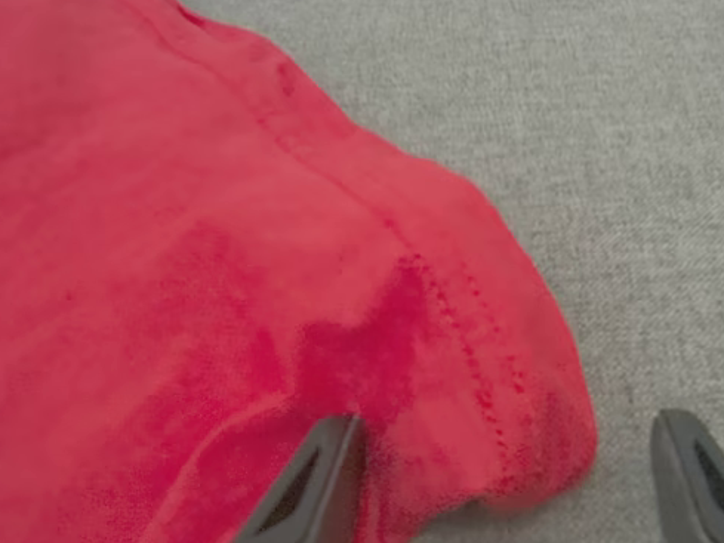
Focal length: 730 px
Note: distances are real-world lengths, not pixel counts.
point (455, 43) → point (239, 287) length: 9.8 centimetres
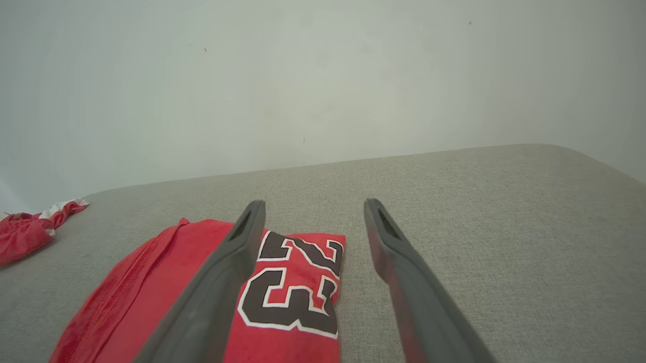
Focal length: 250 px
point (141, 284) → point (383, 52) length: 57.1 centimetres
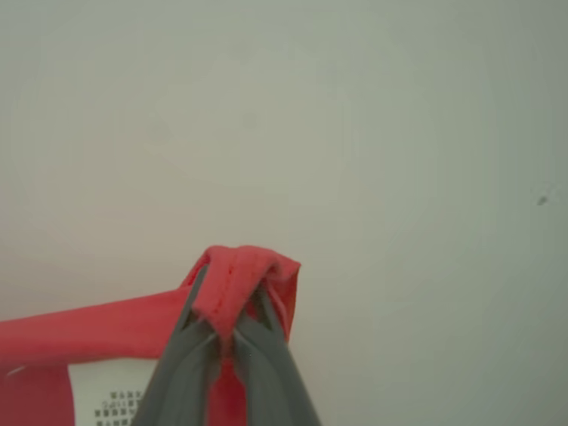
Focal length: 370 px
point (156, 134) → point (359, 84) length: 13.3 centimetres
